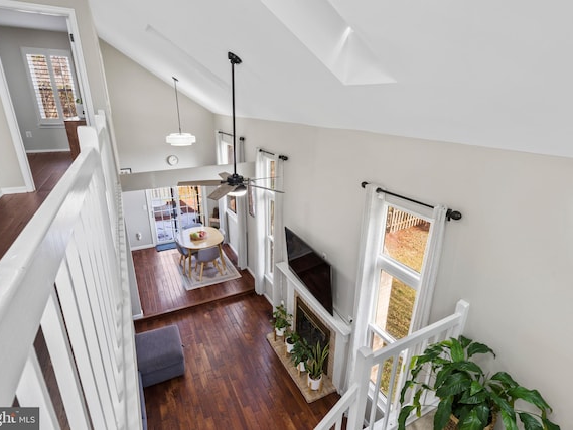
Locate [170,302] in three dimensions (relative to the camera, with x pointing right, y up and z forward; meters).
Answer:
(-2.35, -1.78, 6.49)

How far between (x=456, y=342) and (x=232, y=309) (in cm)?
483

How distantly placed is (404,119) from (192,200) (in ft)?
26.7

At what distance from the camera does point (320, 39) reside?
2.17 meters

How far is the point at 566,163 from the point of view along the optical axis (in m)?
1.82

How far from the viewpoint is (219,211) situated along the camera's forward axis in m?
9.52

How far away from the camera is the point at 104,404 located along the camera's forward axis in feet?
2.62

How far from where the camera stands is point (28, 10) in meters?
3.40

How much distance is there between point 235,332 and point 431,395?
3.69 m

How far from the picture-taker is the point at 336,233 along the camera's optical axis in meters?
3.92

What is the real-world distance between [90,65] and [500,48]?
4.20m

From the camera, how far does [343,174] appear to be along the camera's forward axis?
363 centimetres

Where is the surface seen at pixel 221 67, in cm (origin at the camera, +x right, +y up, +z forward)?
(-76, 172, 373)

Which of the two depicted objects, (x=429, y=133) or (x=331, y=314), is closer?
(x=429, y=133)

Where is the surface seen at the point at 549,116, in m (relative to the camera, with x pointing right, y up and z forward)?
(1.35, 0.51, 1.61)

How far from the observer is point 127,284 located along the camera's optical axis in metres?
2.10

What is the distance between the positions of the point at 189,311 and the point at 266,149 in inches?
139

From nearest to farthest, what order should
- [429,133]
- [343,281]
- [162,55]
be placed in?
[429,133]
[343,281]
[162,55]

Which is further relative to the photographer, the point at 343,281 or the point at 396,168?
the point at 343,281

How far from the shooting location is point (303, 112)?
3731mm

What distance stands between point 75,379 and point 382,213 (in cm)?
300

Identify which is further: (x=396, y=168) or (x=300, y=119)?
(x=300, y=119)

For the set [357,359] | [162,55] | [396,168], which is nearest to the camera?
[357,359]
